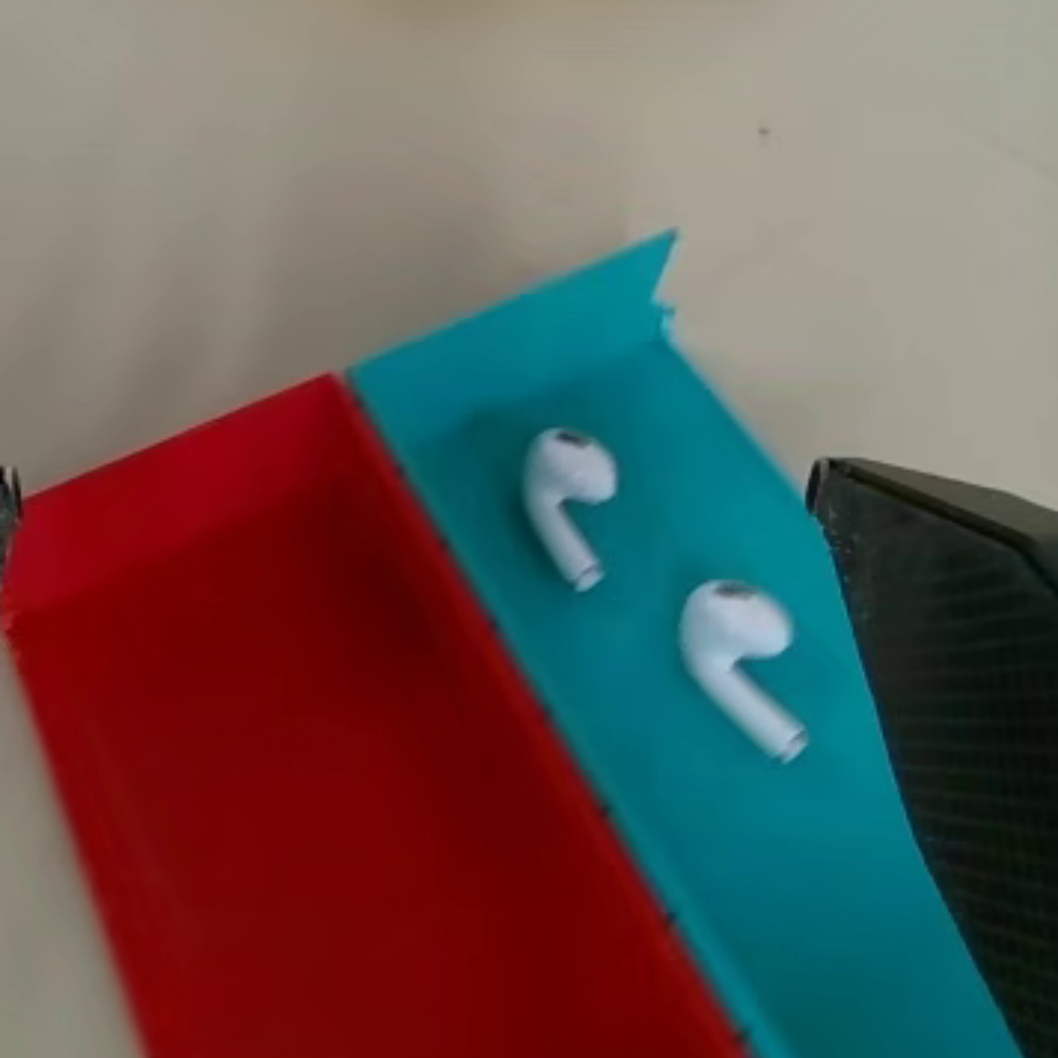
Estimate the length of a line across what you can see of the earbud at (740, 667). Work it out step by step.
Actual span ~ 2.7 cm
Endpoints: (729, 580), (750, 739)
Span in the image = sqrt((750 - 729)**2 + (739 - 580)**2) = 160 px
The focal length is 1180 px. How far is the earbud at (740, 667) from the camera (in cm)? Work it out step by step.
Distance from the camera = focal length * actual span / span in the image = 1180 * 2.7 / 160 = 19.9 cm
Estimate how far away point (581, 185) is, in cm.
28.7
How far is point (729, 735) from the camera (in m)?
0.20
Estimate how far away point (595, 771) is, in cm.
18.4
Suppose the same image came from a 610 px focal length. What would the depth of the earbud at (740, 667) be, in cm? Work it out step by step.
Distance from the camera = focal length * actual span / span in the image = 610 * 2.7 / 160 = 10.3 cm
